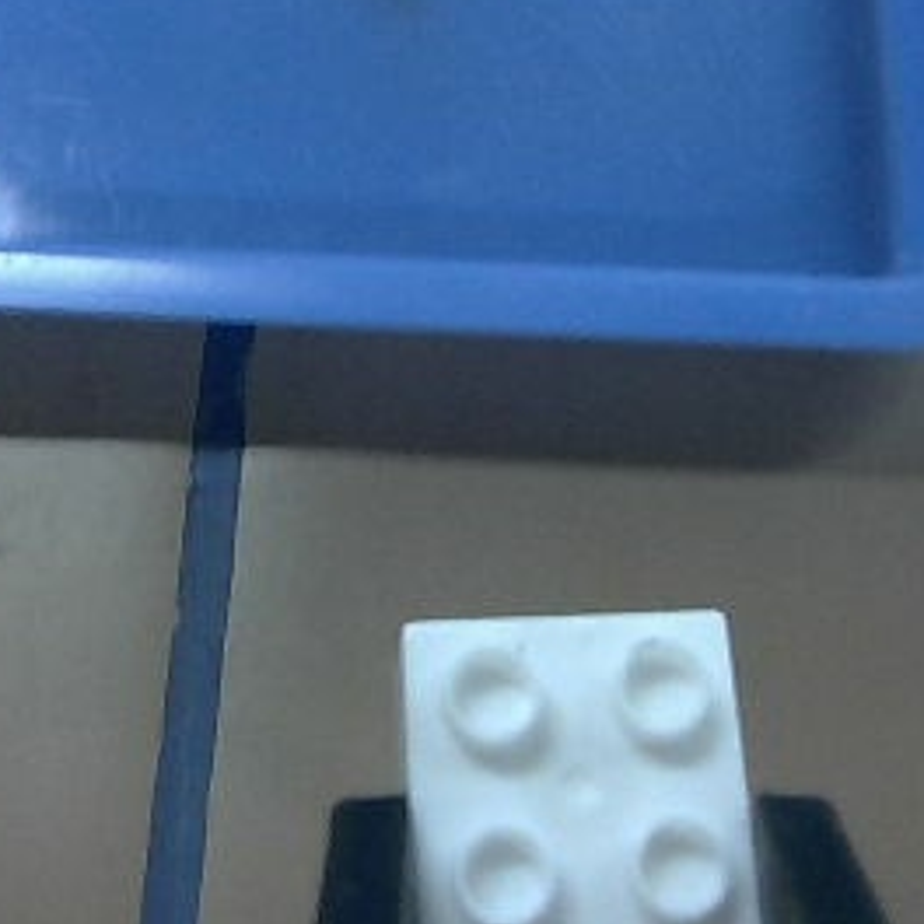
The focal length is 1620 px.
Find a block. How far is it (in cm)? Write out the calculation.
Location: (575, 743)
Endpoints: (410, 801), (746, 789)
Apparent span = sqrt((746 - 410)^2 + (801 - 789)^2) = 336 px
Actual span: about 3.0 cm
Distance = focal length * actual span / apparent span = 1620 * 3.0 / 336 = 14.5 cm
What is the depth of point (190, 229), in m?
0.344
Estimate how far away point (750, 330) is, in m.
0.302
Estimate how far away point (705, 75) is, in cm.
36.3
